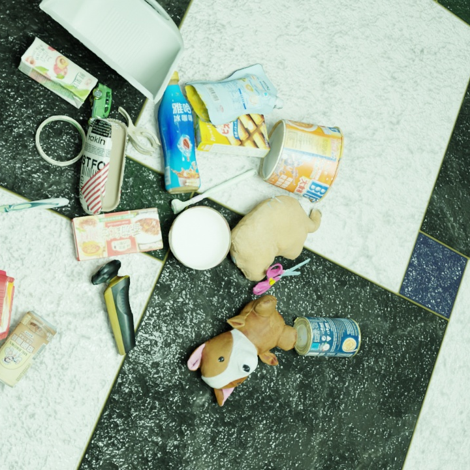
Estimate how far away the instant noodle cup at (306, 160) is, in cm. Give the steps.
Opposite edges: (337, 127), (312, 202)
Real size ≈ 14.9 cm
Size in the image = √((337 - 312)² + (202 - 127)²) = 79 px
Focal length ≈ 600 px
Depth = focal length · real size / size in the image = 600 · 14.9 / 79 = 113.2 cm
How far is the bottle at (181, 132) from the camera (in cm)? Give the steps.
Opposite edges: (173, 73), (186, 193)
Real size ≈ 21.8 cm
Size in the image = √((186 - 173)² + (193 - 73)²) = 121 px
Depth = focal length · real size / size in the image = 600 · 21.8 / 121 = 108.1 cm
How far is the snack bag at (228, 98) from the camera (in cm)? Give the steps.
Opposite edges: (186, 87), (282, 104)
Real size ≈ 18.3 cm
Size in the image = √((282 - 186)² + (104 - 87)²) = 97 px
Depth = focal length · real size / size in the image = 600 · 18.3 / 97 = 113.2 cm
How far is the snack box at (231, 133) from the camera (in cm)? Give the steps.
Opposite edges: (195, 135), (267, 135)
Real size ≈ 13.5 cm
Size in the image = 267 - 195 = 72 px
Depth = focal length · real size / size in the image = 600 · 13.5 / 72 = 112.5 cm
